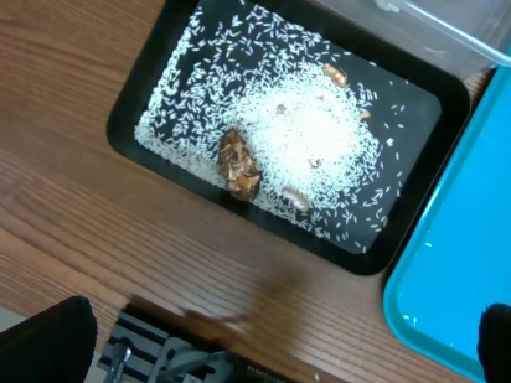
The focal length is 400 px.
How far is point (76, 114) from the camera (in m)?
0.38
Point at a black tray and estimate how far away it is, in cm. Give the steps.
Pixel: (139, 114)
Edge pixels: (145, 45), (432, 188)
Span in the image = sqrt((432 - 145)**2 + (188 - 45)**2) = 321 px
Physical span ~ 28.5 cm
Depth = focal length * physical span / span in the image = 400 * 28.5 / 321 = 35.5 cm
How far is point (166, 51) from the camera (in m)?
0.37
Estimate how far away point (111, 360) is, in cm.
37.3
